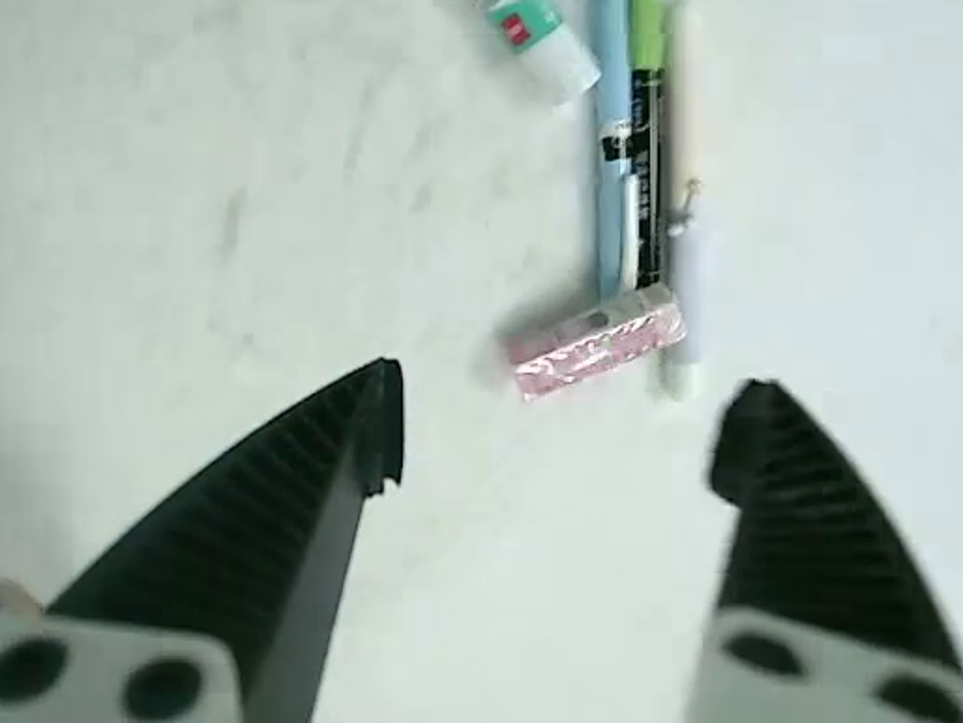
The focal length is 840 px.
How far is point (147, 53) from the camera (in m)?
0.26
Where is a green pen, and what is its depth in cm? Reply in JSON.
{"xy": [647, 40], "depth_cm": 28.8}
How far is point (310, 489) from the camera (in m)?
0.10
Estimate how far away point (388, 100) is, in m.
0.28
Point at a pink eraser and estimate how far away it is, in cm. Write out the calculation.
Position in the image: (639, 321)
Endpoints: (515, 374), (678, 306)
Apparent size = sqrt((678 - 515)^2 + (374 - 306)^2) = 177 px
Physical size ≈ 6.1 cm
Depth = focal length * physical size / apparent size = 840 * 6.1 / 177 = 28.9 cm
